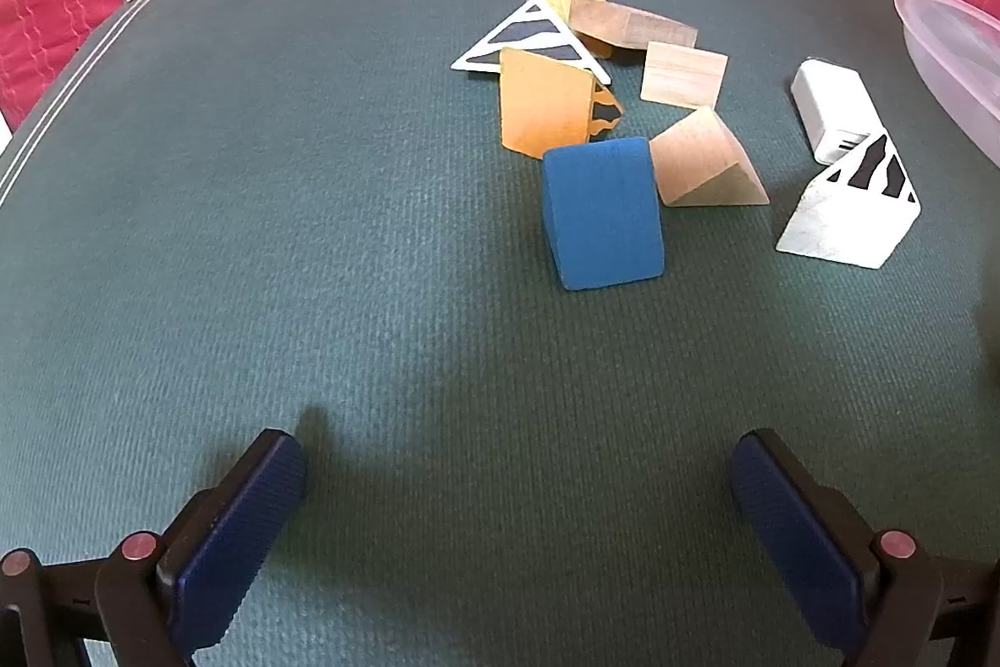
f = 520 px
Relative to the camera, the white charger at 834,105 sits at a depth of 16.5 cm.
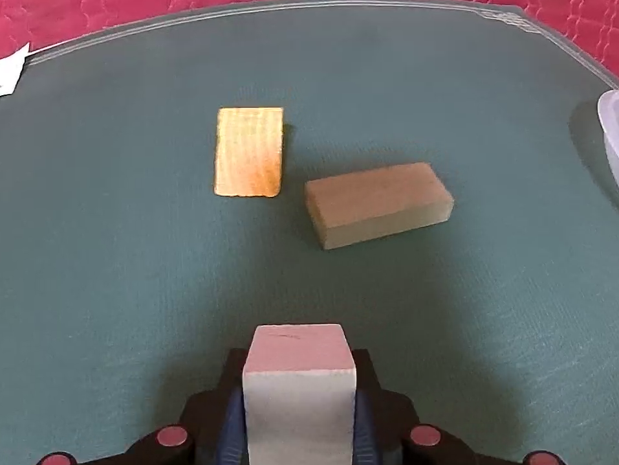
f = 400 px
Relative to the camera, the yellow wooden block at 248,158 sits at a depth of 17.7 cm.
